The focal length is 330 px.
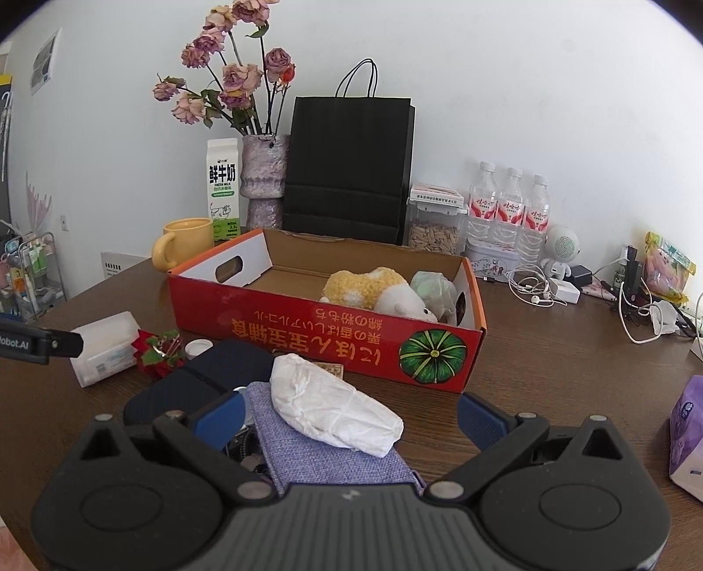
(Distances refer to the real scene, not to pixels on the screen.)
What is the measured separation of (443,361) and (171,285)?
0.960ft

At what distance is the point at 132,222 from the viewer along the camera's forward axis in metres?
0.970

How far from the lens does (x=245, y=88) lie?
19.72 inches

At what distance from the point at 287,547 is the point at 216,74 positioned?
101.5 centimetres

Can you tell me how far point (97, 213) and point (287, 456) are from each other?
4.633 ft

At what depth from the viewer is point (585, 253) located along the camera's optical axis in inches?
24.55

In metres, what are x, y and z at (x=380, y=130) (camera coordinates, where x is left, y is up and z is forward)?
(-0.054, 0.360, 0.554)

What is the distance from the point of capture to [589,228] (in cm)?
59.8

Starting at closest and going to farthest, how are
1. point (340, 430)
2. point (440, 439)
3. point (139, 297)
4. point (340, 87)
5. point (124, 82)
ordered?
point (340, 430) < point (440, 439) < point (139, 297) < point (340, 87) < point (124, 82)

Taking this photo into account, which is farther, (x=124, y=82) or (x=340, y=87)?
(x=124, y=82)

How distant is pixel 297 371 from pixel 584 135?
30.41 inches

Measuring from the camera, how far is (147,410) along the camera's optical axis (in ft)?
0.658

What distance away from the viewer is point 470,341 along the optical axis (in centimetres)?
26.5

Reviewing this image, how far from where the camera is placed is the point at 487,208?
0.617 m

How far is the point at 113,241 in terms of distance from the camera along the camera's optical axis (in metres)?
1.039

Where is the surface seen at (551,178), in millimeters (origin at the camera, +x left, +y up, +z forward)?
(-445, 309, 584)

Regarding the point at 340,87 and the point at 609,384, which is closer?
the point at 609,384
